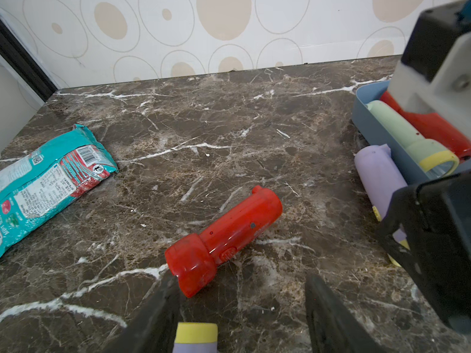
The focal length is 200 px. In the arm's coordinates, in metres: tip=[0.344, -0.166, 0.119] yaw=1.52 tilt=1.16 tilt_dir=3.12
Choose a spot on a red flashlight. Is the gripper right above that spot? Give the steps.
Red flashlight: pixel (226, 236)
Going straight down, the gripper lands at: (250, 316)
Offset right in the picture ≈ -0.020 m
Offset up in the picture ≈ 0.055 m
Picture right, in the arm's axes = (cos(yaw), sin(yaw)) = (cos(1.52), sin(1.52)) = (0.051, 0.999)
Picture up, in the arm's axes = (-sin(yaw), cos(yaw)) = (-0.999, 0.051)
Move = offset right * picture right + offset up * picture up = -0.020 * (0.051, 0.999) + 0.055 * (-0.999, 0.051) = (-0.056, -0.017) m
New position = tip + move = (0.344, -0.166) + (-0.056, -0.017) = (0.288, -0.183) m
Length of the move = sqrt((-0.056)^2 + (-0.017)^2) = 0.059 m
Lined up (within 0.02 m)? 0.059 >= 0.02, so no
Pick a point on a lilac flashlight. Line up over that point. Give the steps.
Lilac flashlight: pixel (377, 176)
Going straight down, the gripper lands at: (250, 316)
Offset right in the picture ≈ 0.140 m
Offset up in the picture ≈ 0.113 m
Picture right, in the arm's axes = (cos(yaw), sin(yaw)) = (cos(1.52), sin(1.52)) = (0.051, 0.999)
Picture up, in the arm's axes = (-sin(yaw), cos(yaw)) = (-0.999, 0.051)
Move = offset right * picture right + offset up * picture up = 0.140 * (0.051, 0.999) + 0.113 * (-0.999, 0.051) = (-0.106, 0.146) m
New position = tip + move = (0.344, -0.166) + (-0.106, 0.146) = (0.238, -0.020) m
Length of the move = sqrt((-0.106)^2 + 0.146^2) = 0.180 m
Lined up before the move (within 0.02 m)? 0.180 >= 0.02, so no
